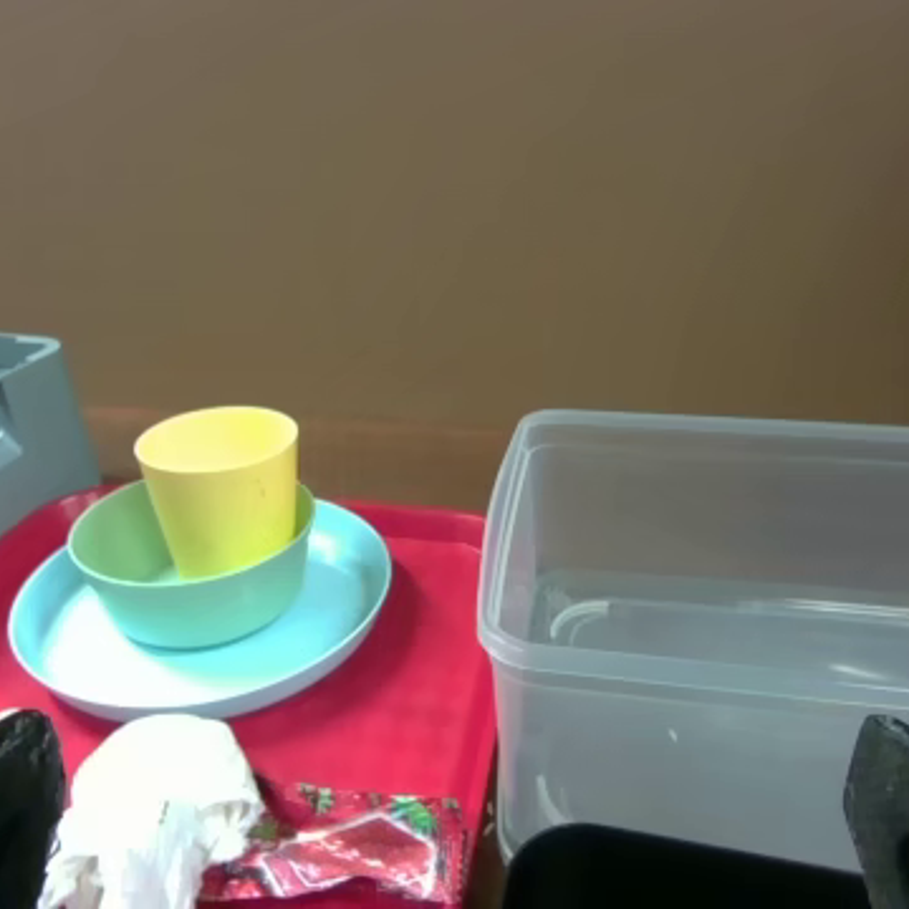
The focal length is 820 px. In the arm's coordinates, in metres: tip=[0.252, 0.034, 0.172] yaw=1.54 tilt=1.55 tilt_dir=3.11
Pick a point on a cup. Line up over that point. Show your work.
Cup: at (218, 455)
Spot straight below the gripper: below the picture
Error right in the picture ≈ -0.116 m
Error up in the picture ≈ 0.283 m
Picture right, in the arm's axes = (cos(yaw), sin(yaw)) = (cos(1.54), sin(1.54)) = (0.031, 1.000)
Picture up, in the arm's axes = (-sin(yaw), cos(yaw)) = (-1.000, 0.031)
Move = error right · picture right + error up · picture up = -0.116 · (0.031, 1.000) + 0.283 · (-1.000, 0.031) = (-0.287, -0.107) m
New position = tip + move = (0.252, 0.034) + (-0.287, -0.107) = (-0.035, -0.073) m
Length of the move = √((-0.287)² + (-0.107)²) = 0.306 m
Lined up already (within 0.02 m)? 0.306 ≥ 0.02, so no
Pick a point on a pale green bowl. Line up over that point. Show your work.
Pale green bowl: at (172, 609)
Spot straight below the gripper: below the picture
Error right in the picture ≈ -0.127 m
Error up in the picture ≈ 0.224 m
Picture right, in the arm's axes = (cos(yaw), sin(yaw)) = (cos(1.54), sin(1.54)) = (0.031, 1.000)
Picture up, in the arm's axes = (-sin(yaw), cos(yaw)) = (-1.000, 0.031)
Move = error right · picture right + error up · picture up = -0.127 · (0.031, 1.000) + 0.224 · (-1.000, 0.031) = (-0.228, -0.120) m
New position = tip + move = (0.252, 0.034) + (-0.228, -0.120) = (0.024, -0.086) m
Length of the move = √((-0.228)² + (-0.120)²) = 0.258 m
Lined up already (within 0.02 m)? 0.258 ≥ 0.02, so no
